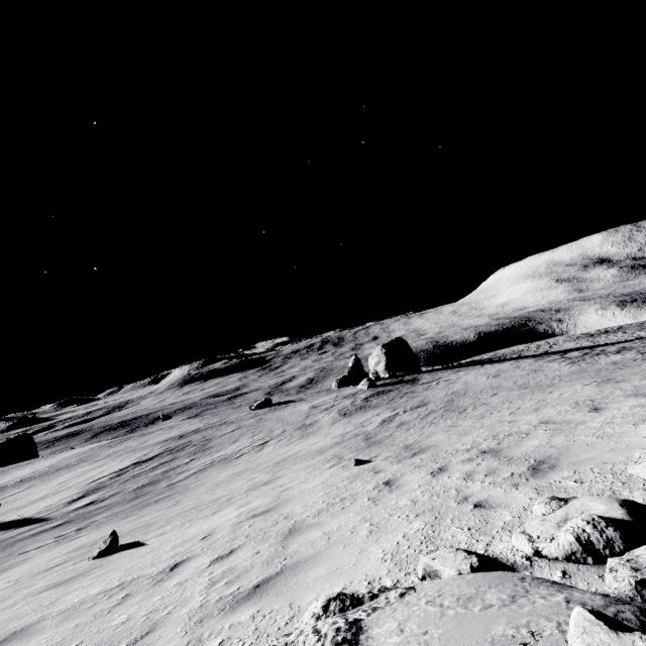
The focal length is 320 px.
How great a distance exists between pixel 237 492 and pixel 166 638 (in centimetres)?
901

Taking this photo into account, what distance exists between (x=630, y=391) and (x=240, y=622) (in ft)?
32.7

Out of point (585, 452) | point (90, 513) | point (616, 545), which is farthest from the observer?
point (90, 513)

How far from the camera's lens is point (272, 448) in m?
19.8

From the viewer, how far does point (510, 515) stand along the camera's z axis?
138 inches

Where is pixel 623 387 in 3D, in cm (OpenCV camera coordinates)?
(829, 177, 891)

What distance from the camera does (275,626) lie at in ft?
9.30

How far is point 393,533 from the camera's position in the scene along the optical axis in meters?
4.05

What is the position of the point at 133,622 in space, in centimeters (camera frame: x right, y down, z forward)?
(-231, 365, 394)

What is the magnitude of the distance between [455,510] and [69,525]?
17.6m

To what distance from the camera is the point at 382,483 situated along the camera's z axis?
22.0 feet

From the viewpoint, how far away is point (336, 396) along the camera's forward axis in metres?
38.4

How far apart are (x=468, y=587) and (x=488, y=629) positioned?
0.40m

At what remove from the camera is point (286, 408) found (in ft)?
126

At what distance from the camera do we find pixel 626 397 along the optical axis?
758cm

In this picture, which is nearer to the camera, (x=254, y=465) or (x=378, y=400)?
(x=254, y=465)

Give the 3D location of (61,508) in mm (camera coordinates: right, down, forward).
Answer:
(-15509, 10967, 19125)

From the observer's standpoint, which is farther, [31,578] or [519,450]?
[31,578]

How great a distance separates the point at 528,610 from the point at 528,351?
55.6 meters

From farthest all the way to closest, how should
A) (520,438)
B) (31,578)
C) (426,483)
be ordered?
(31,578)
(520,438)
(426,483)

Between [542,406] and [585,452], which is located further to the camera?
[542,406]

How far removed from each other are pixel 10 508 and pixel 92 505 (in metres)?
12.3

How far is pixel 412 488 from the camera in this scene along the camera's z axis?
5.77 m
